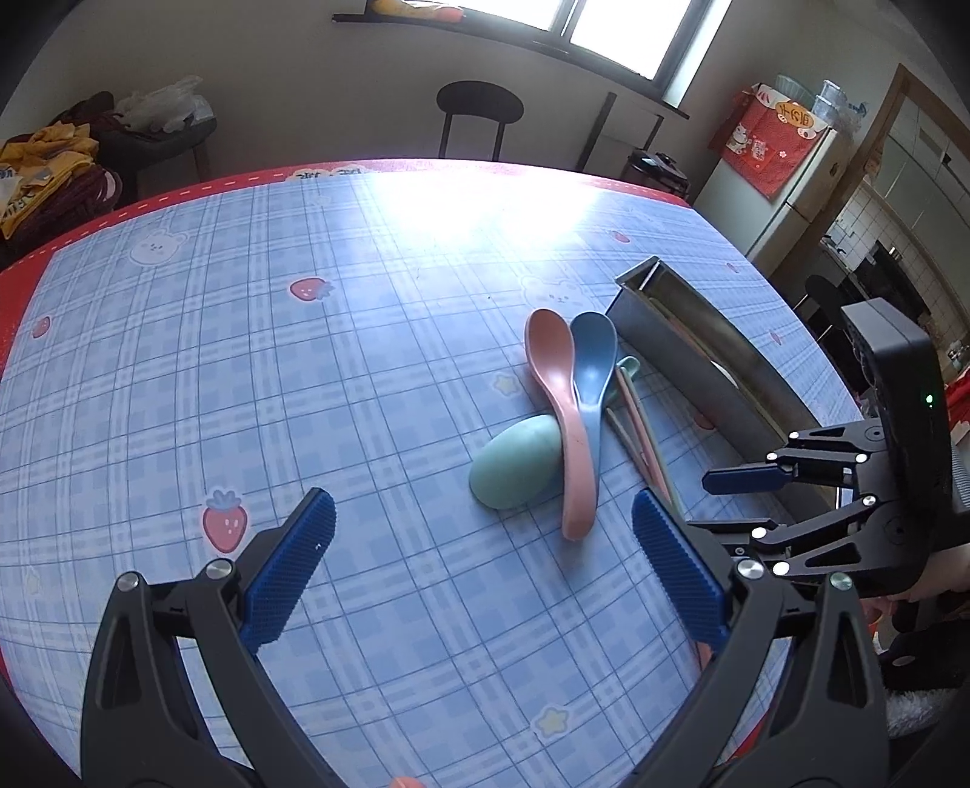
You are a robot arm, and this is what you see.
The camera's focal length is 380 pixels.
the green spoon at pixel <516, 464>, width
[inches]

1.4

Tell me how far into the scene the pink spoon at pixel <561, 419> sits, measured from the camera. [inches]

7.6

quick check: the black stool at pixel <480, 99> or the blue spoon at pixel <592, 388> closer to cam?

blue spoon

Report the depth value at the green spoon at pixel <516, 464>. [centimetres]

17.7

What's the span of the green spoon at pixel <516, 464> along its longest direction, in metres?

0.051

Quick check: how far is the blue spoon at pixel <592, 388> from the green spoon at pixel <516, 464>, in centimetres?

7.5

